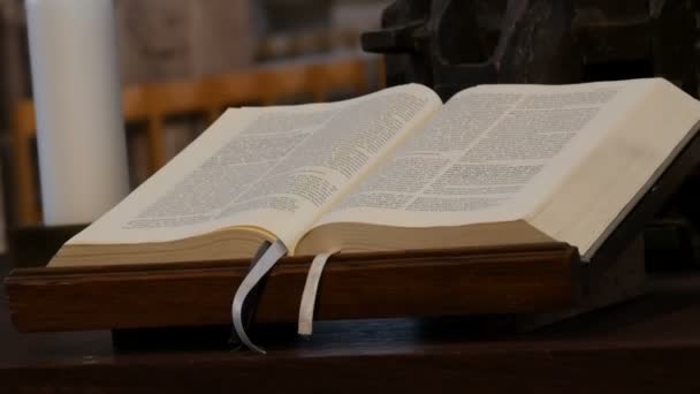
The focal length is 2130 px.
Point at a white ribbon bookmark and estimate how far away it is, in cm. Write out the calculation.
Location: (251, 285)
Edges: (238, 336), (275, 241)
Size in pixels = sqrt((275 - 238)^2 + (336 - 241)^2) = 102 px
Physical size: about 7.4 cm
Distance = focal length * physical size / size in pixels = 2130 * 7.4 / 102 = 154.5 cm
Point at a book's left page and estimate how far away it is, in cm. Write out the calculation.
Location: (252, 179)
Edges: (52, 262), (435, 96)
Size in pixels = sqrt((435 - 52)^2 + (262 - 96)^2) = 417 px
Physical size: about 32.9 cm
Distance = focal length * physical size / size in pixels = 2130 * 32.9 / 417 = 168.1 cm
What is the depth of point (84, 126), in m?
2.183
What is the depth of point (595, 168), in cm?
156.1
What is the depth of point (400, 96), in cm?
174.7
